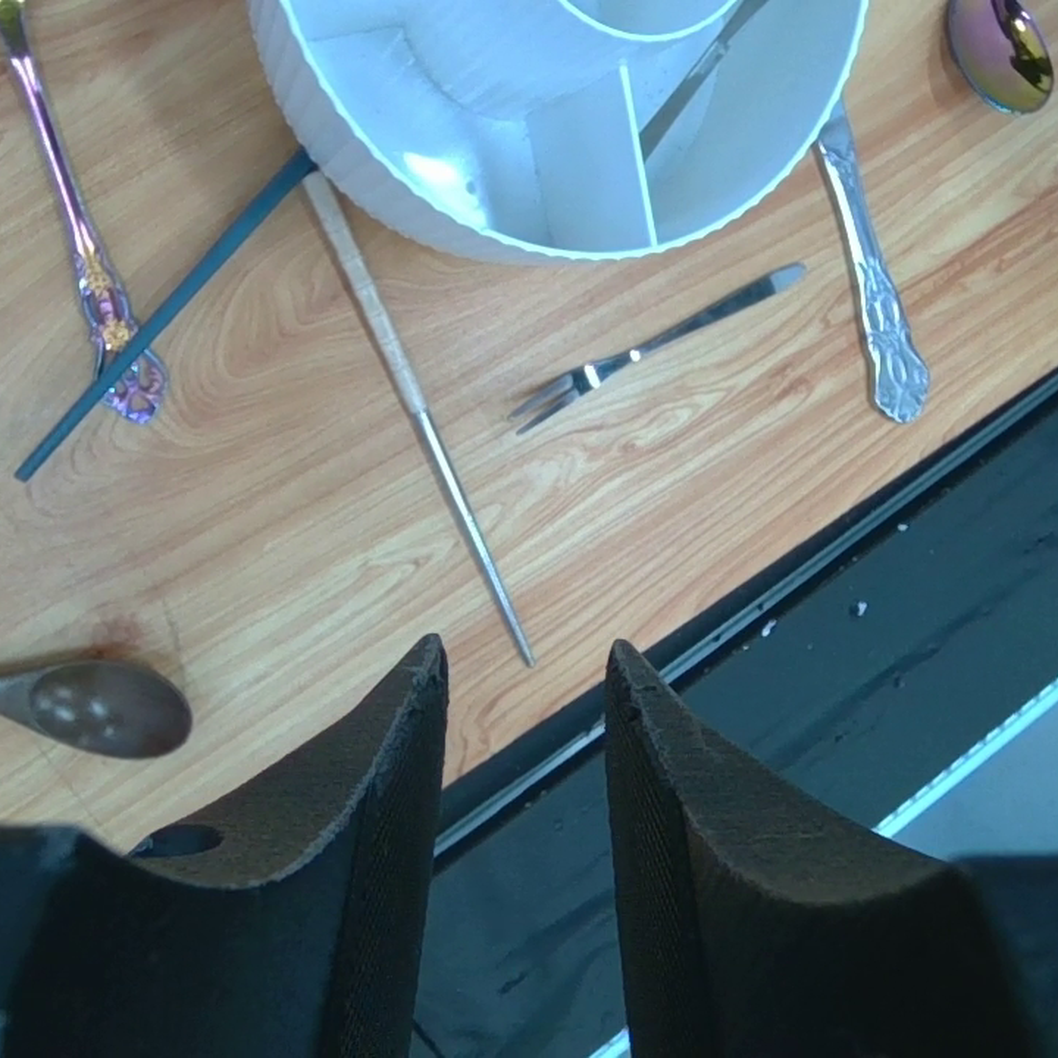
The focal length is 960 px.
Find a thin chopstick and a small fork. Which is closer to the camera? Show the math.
Thin chopstick: pixel (225, 244), depth ≈ 28.4 cm
Small fork: pixel (578, 384), depth ≈ 33.4 cm
Depths: 28.4 < 33.4
Closer to the camera: thin chopstick
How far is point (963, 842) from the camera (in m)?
0.45
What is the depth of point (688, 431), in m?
0.36
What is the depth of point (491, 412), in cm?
33.1
